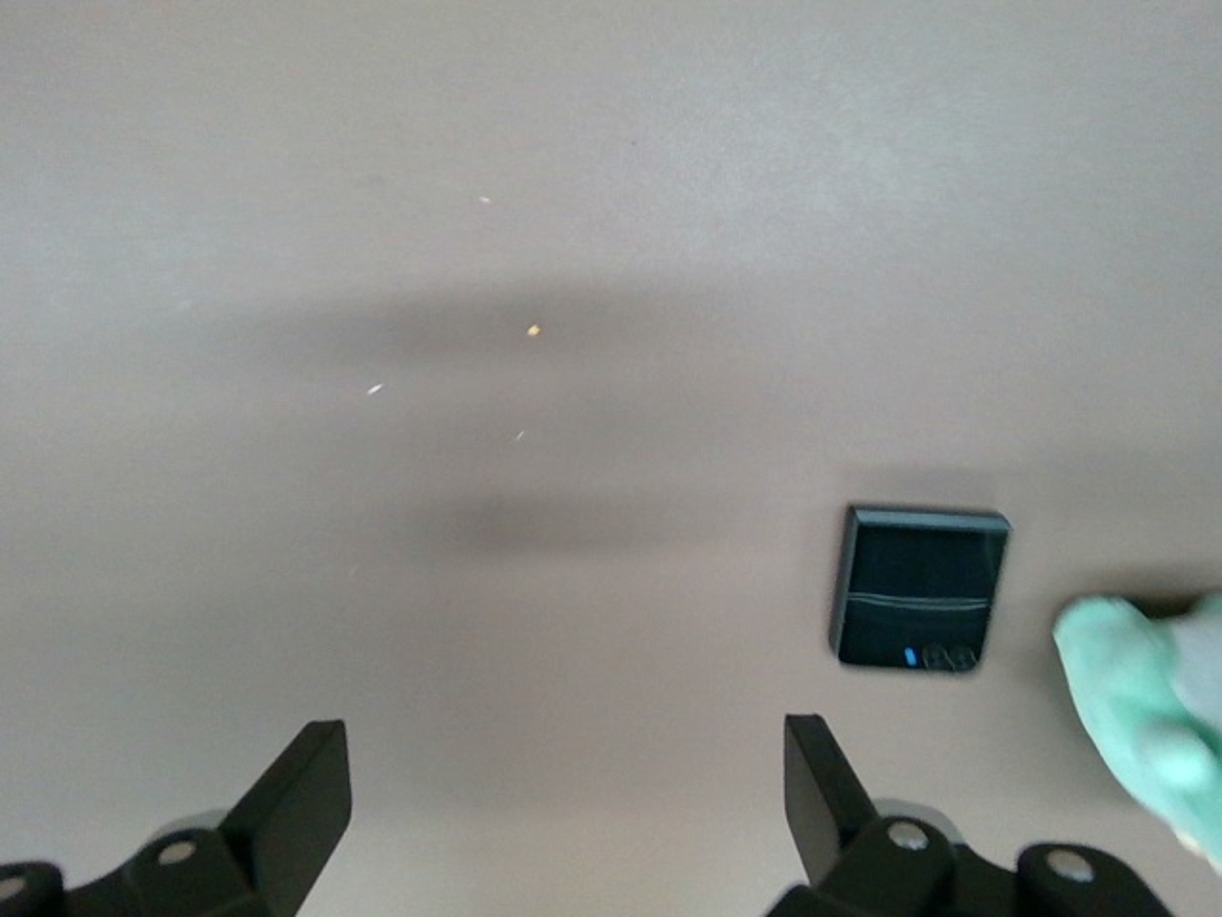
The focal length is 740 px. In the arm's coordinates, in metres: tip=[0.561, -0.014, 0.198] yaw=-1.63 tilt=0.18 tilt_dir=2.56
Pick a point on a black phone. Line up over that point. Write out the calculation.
Black phone: pixel (921, 587)
Where the gripper would land: (627, 472)
Offset right in the image ≈ 0.141 m
Offset up in the image ≈ -0.054 m
Image right, in the arm's axes = (cos(yaw), sin(yaw)) = (cos(-1.63), sin(-1.63)) = (-0.059, -0.998)
Image up, in the arm's axes = (-sin(yaw), cos(yaw)) = (0.998, -0.059)
Move = offset right × image right + offset up × image up = 0.141 × (-0.059, -0.998) + (-0.054) × (0.998, -0.059) = (-0.062, -0.138) m
New position = tip + move = (0.561, -0.014) + (-0.062, -0.138) = (0.499, -0.152) m
Length of the move = √((-0.062)² + (-0.138)²) = 0.151 m
Lined up to begin with (within 0.02 m)? 0.151 ≥ 0.02, so no
